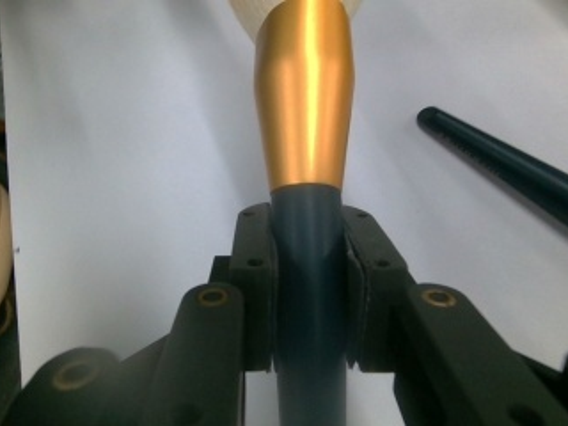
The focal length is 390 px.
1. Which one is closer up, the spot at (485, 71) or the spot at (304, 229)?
spot at (304, 229)
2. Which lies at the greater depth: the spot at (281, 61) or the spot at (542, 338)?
spot at (542, 338)
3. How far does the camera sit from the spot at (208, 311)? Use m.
0.063
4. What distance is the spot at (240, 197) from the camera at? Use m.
0.178
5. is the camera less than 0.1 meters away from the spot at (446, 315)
Yep
